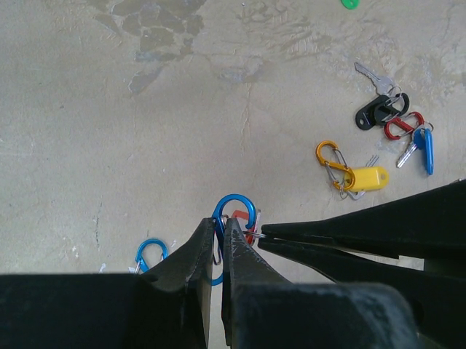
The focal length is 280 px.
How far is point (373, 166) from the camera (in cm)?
28.2
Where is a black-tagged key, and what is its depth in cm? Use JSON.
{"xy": [365, 116], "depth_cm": 28.1}
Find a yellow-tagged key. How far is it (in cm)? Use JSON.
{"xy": [369, 178], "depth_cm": 27.2}
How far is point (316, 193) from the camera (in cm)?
26.4
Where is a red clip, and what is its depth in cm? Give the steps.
Pixel: (406, 127)
Edge pixels: (400, 117), (408, 133)
Apparent size = √((408 - 400)² + (133 - 117)²) = 18 px
Actual size ≈ 1.9 cm
Depth = focal length · actual size / apparent size = 280 · 1.9 / 18 = 29.6 cm
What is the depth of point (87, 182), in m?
0.21
